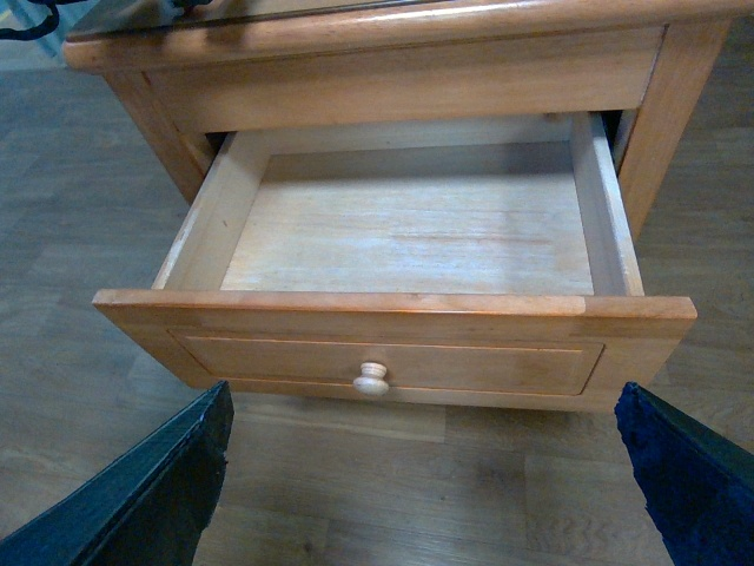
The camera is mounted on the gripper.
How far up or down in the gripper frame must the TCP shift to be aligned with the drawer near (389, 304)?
The TCP, moving up or down in the end effector's frame to center on the drawer near (389, 304), needs to go 8.0 cm down.
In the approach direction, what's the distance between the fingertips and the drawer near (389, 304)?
The forward distance from the fingertips along the gripper's axis to the drawer near (389, 304) is 16.4 cm.
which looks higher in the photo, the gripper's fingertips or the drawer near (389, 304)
The drawer near (389, 304) is higher in the photo.
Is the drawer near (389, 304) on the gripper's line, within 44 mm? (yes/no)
no
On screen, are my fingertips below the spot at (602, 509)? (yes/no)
No.
